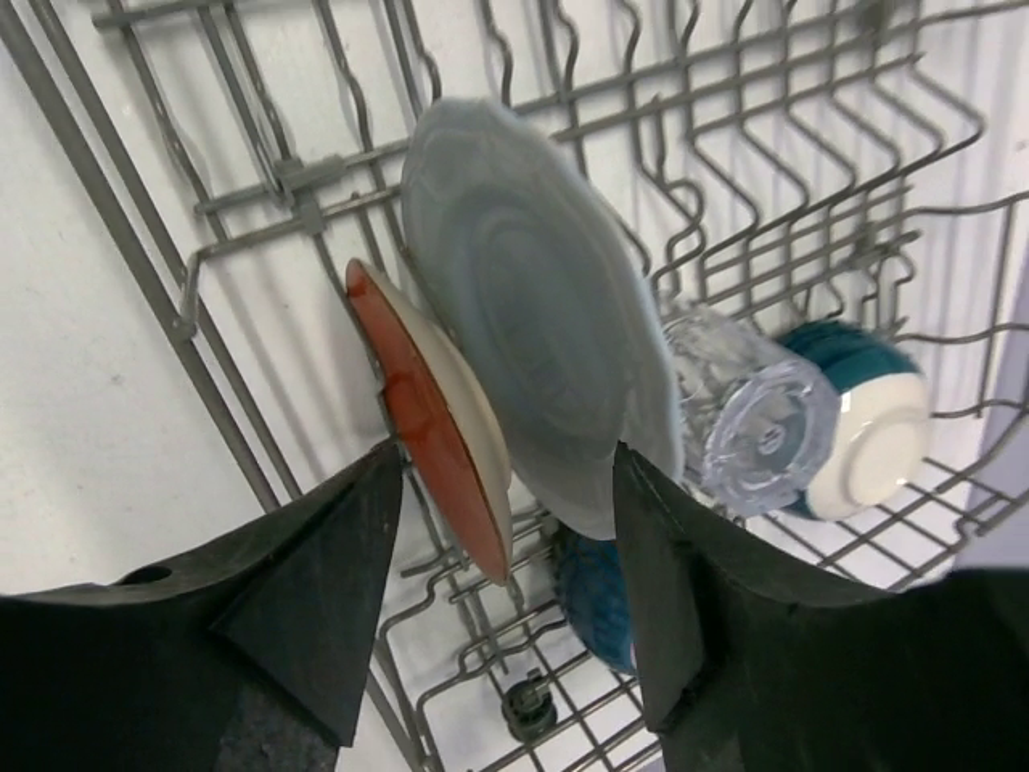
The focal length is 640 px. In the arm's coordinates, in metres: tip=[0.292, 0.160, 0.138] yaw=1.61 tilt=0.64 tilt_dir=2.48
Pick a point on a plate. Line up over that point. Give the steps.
Plate: pixel (434, 398)
Spot straight below the gripper: (452, 401)
Offset right in the picture ≈ -0.003 m
Offset up in the picture ≈ -0.001 m
Picture right, in the arm's axes = (cos(yaw), sin(yaw)) = (cos(1.61), sin(1.61)) = (-0.039, 0.999)
Picture up, in the arm's axes = (-sin(yaw), cos(yaw)) = (-0.999, -0.039)
Move = offset right × picture right + offset up × picture up = -0.003 × (-0.039, 0.999) + (-0.001) × (-0.999, -0.039) = (0.001, -0.003) m
New position = tip + move = (0.292, 0.160) + (0.001, -0.003) = (0.293, 0.157) m
Distance to move = √(0.001² + (-0.003)²) = 0.003 m
Lined up to begin with (within 0.02 m)? 0.003 < 0.02, so yes
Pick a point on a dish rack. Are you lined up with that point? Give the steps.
Dish rack: pixel (798, 160)
Spot straight below the gripper: (452, 401)
Offset right in the picture ≈ 0.220 m
Offset up in the picture ≈ 0.053 m
Picture right, in the arm's axes = (cos(yaw), sin(yaw)) = (cos(1.61), sin(1.61)) = (-0.039, 0.999)
Picture up, in the arm's axes = (-sin(yaw), cos(yaw)) = (-0.999, -0.039)
Move = offset right × picture right + offset up × picture up = 0.220 × (-0.039, 0.999) + 0.053 × (-0.999, -0.039) = (-0.062, 0.218) m
New position = tip + move = (0.292, 0.160) + (-0.062, 0.218) = (0.230, 0.378) m
Distance to move = √((-0.062)² + 0.218²) = 0.227 m
Lined up (within 0.02 m)? 0.227 ≥ 0.02, so no
